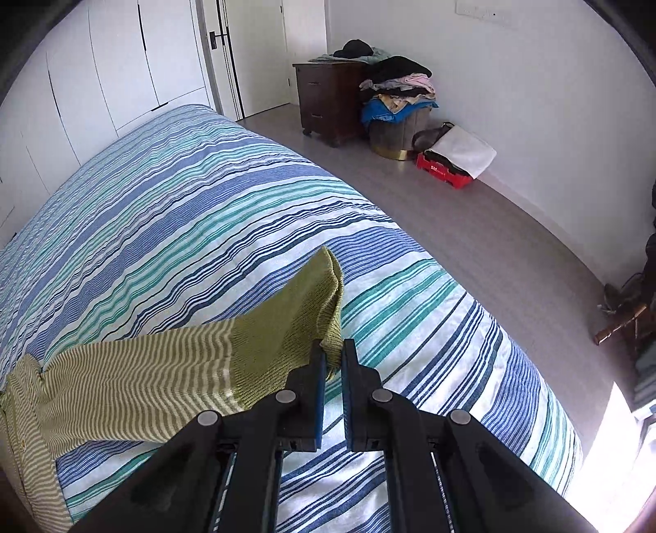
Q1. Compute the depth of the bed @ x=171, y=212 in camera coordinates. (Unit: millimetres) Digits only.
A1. 306

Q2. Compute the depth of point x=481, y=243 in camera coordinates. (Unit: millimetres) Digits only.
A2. 930

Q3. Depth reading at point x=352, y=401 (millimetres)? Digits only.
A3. 73

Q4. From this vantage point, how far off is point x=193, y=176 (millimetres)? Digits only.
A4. 368

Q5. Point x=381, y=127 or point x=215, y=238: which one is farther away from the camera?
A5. point x=381, y=127

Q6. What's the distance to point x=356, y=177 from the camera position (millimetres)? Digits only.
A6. 1193

